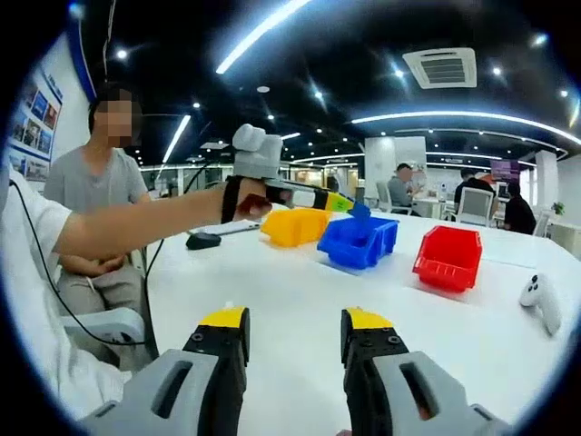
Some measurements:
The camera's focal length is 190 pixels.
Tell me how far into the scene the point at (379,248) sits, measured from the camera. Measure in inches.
13.4 in

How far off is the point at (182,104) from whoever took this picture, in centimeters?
273.3 cm

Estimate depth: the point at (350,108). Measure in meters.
3.265 m

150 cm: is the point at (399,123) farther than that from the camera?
yes

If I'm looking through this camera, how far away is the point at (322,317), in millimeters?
212 mm

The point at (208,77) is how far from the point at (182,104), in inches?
39.8 in

